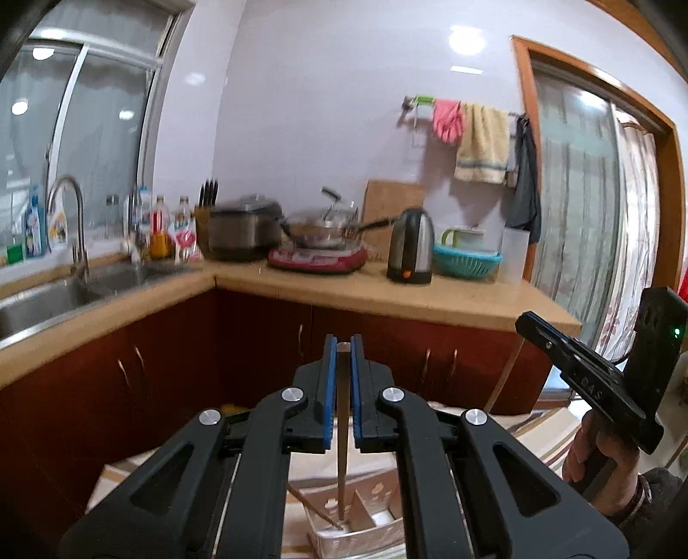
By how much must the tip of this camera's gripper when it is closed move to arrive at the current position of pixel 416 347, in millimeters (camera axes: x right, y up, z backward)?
(188, -144, -525)

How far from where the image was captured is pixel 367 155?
3.665ft

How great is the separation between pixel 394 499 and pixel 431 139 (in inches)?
48.50

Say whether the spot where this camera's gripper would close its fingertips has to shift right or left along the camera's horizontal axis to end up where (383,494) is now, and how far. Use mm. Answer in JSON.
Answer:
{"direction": "right", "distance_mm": 49}

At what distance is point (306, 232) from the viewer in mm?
878

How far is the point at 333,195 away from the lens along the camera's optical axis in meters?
0.861

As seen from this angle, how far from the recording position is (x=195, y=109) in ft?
3.587

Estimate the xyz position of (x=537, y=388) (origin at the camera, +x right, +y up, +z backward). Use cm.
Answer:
(58.0, -33.0, -58.5)

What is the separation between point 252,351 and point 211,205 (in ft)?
2.198

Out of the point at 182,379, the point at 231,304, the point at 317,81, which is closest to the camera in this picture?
the point at 182,379

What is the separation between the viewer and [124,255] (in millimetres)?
830

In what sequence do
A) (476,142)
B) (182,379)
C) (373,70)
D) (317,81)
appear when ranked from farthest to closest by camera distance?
(317,81) > (373,70) > (476,142) > (182,379)

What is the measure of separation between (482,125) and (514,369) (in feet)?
3.006

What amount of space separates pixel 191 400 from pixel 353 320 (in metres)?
0.592

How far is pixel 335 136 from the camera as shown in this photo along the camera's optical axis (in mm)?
1135

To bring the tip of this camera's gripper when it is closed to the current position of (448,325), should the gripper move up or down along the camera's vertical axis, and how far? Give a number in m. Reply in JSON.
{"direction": "down", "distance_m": 0.082}

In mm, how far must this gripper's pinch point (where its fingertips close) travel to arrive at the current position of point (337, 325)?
583

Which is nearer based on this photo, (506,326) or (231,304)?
(506,326)

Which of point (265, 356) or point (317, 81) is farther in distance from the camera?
point (317, 81)

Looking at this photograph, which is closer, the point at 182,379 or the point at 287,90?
the point at 182,379

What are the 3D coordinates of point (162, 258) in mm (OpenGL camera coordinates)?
(-764, 84, -925)

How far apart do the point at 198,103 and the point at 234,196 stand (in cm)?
62.7

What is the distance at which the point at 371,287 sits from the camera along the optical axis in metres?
0.751

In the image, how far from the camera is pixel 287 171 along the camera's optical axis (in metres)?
1.241

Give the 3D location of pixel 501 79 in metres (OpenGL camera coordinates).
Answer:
(0.754, 0.950, -0.826)

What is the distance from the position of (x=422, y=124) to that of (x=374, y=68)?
1.293 feet

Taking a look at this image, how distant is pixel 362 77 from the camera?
40.23 inches
